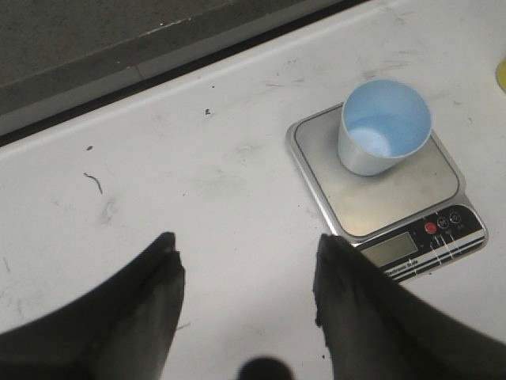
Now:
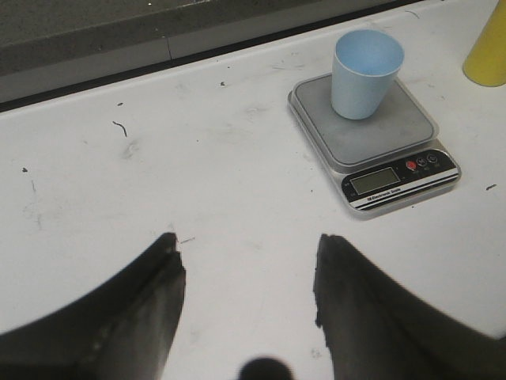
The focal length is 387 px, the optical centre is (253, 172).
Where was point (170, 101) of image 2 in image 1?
[148, 141]
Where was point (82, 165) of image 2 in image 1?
[56, 236]
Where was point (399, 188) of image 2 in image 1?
[416, 260]
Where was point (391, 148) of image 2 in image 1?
[409, 212]
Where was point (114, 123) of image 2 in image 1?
[85, 175]
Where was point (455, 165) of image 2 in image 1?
[481, 226]
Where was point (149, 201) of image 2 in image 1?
hidden
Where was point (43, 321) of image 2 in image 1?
on the gripper
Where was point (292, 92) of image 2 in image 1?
[291, 133]
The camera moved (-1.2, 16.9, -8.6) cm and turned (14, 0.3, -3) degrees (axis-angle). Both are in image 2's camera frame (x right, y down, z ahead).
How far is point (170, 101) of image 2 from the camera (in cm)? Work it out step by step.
In image 1: (148, 141)
Lens distortion: small
With the camera's turn undone = (148, 141) rotated by (-14, -0.3, 3) degrees = (144, 231)
Shift in y = 231 - 101 = 130 px
Pixels from centre = 231 - 172 = 59 px
Depth = (focal length * move down - pixels from centre * move ahead) / shift = (387 * 16.9 - 59 * (-8.6)) / 130 = (6540.3 - (-507.4)) / 130 = 7047.7 / 130 = 54.2 cm
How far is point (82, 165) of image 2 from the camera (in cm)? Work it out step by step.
In image 1: (56, 236)
Lens distortion: small
With the camera's turn undone = (56, 236) rotated by (-14, -0.3, 3) degrees = (33, 328)
Shift in y = 328 - 165 = 163 px
Pixels from centre = 328 - 172 = 156 px
Depth = (focal length * move down - pixels from centre * move ahead) / shift = (387 * 16.9 - 156 * (-8.6)) / 163 = (6540.3 - (-1341.6)) / 163 = 7881.9 / 163 = 48.4 cm
